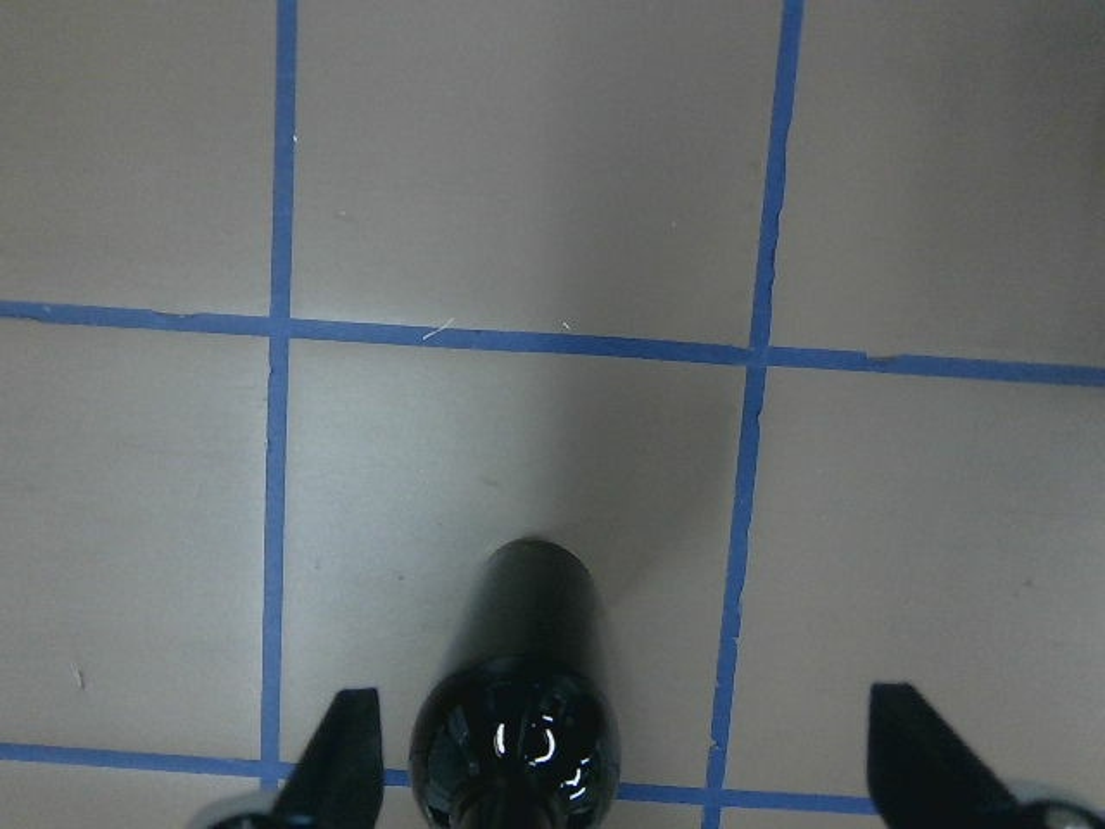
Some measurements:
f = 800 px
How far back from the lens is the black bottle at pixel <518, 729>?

25.3 centimeters

